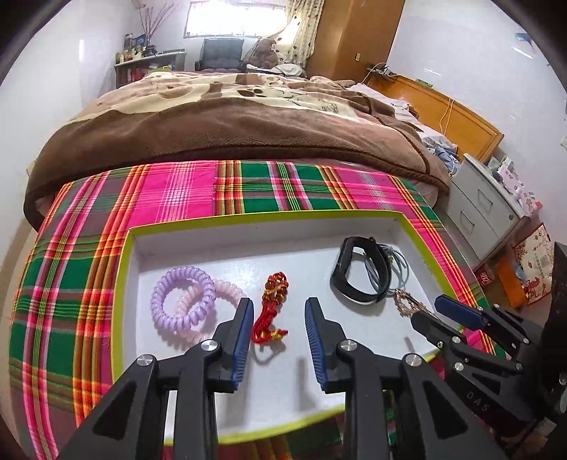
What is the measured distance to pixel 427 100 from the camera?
3.529ft

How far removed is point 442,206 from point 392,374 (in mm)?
1101

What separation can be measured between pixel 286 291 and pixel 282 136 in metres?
0.513

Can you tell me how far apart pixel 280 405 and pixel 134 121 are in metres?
0.706

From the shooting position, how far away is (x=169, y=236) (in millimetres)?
160

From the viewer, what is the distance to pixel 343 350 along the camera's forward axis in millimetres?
74

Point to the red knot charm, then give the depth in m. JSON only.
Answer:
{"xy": [271, 308], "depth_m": 0.150}

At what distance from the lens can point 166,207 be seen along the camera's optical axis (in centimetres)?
20.7

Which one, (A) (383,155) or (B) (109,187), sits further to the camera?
(A) (383,155)

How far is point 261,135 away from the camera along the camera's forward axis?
535mm

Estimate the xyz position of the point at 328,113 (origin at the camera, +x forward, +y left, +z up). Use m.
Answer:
(0.763, -0.196, 0.554)

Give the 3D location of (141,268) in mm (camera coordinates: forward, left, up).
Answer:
(156, 118, -17)

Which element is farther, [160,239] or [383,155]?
[383,155]

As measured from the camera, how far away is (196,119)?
501 millimetres

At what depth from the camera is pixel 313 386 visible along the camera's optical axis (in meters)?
0.127

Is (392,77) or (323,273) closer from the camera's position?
(323,273)

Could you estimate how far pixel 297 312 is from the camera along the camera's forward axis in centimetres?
16.1

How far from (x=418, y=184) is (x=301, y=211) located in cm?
77.8
